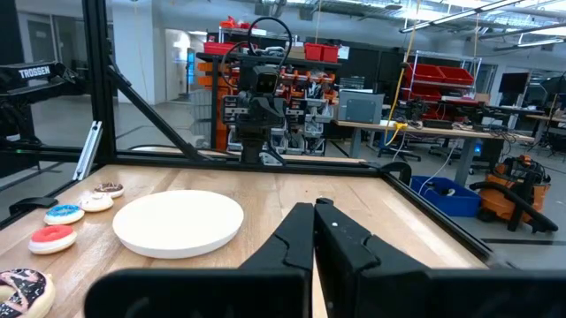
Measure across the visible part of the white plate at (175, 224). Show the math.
Physical size: about 18.0 cm
Opposite edges: (113, 224), (240, 224)
Size in the image = 240 - 113 = 127 px
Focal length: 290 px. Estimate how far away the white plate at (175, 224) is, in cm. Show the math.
Distance = focal length * physical size / size in the image = 290 * 18.0 / 127 = 41.1 cm
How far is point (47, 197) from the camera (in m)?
0.504
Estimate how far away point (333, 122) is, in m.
2.256
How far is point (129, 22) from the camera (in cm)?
427.5
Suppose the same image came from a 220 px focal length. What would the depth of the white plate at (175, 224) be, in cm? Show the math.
Distance = focal length * physical size / size in the image = 220 * 18.0 / 127 = 31.2 cm
